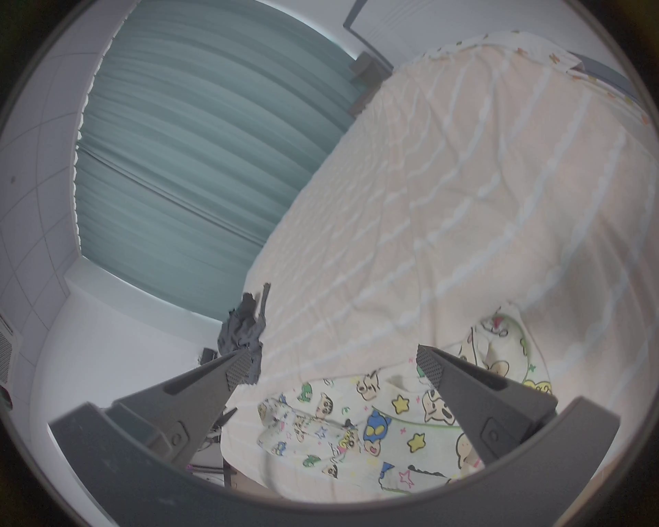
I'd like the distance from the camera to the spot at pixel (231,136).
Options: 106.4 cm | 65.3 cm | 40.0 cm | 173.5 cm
106.4 cm
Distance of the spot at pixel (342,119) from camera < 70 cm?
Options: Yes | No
No
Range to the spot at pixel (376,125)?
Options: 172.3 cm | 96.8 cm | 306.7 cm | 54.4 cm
54.4 cm
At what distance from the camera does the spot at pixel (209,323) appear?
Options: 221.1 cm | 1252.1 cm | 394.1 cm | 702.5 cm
221.1 cm
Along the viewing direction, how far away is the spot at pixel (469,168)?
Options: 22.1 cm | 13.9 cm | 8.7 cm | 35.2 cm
22.1 cm
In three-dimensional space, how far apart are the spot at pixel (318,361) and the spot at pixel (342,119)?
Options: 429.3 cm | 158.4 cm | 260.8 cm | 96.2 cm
158.4 cm
